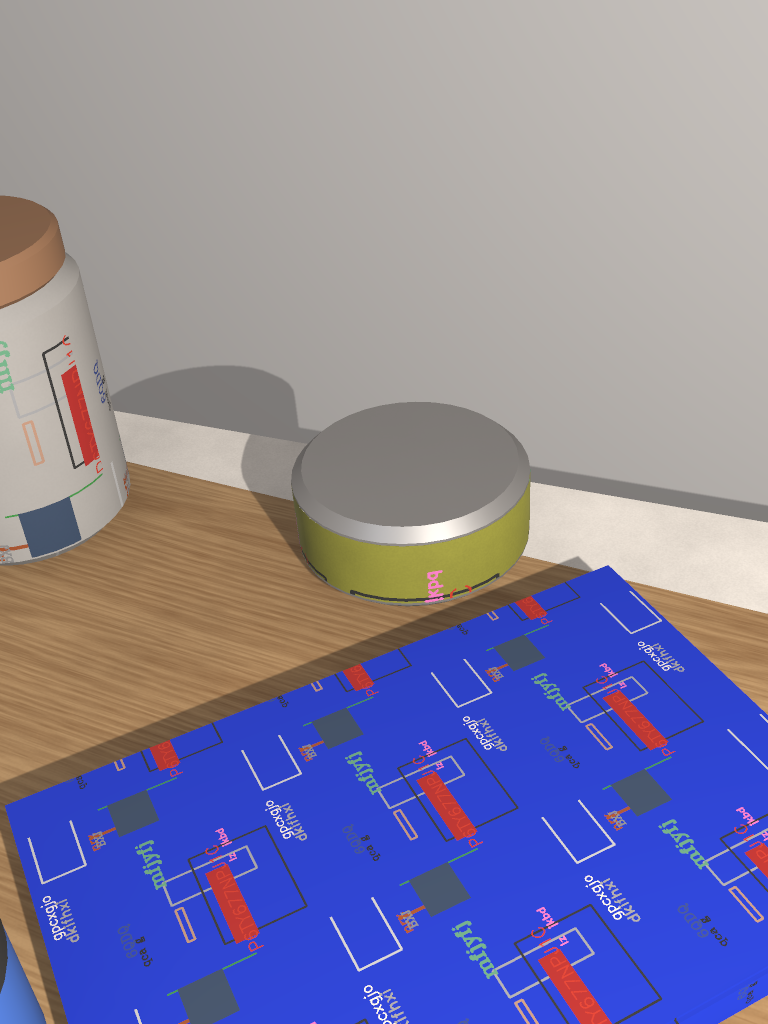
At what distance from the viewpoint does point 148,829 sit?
12.40 inches

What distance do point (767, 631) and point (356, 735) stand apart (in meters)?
0.142

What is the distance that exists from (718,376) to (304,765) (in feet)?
1.493

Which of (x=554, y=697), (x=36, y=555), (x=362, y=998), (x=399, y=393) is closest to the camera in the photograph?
(x=362, y=998)

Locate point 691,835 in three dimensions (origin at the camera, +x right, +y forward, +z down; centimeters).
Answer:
(8.1, 30.2, 8.5)

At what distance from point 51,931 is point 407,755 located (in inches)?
4.14

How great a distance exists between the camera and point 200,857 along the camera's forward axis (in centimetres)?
30.6

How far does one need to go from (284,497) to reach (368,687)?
0.123 meters

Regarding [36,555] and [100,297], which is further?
[100,297]

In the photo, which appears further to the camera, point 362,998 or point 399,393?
point 399,393

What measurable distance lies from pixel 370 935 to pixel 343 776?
2.01 inches

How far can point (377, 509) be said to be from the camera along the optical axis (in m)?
0.386

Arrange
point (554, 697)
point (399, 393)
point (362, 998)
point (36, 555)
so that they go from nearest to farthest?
point (362, 998) → point (554, 697) → point (36, 555) → point (399, 393)

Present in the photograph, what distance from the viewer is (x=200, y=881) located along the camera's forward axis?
11.83 inches

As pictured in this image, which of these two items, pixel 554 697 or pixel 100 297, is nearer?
pixel 554 697

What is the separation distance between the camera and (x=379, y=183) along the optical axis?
0.702m

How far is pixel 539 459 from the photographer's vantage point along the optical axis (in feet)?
2.558

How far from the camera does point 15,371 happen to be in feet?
1.253

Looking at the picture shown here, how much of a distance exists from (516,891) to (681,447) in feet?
1.599

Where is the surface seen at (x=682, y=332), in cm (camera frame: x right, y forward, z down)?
(17.8, 68.6, -10.7)

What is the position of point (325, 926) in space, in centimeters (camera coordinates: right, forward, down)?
(-1.5, 28.8, 10.3)

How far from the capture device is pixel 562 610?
0.374m

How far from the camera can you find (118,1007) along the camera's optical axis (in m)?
0.274
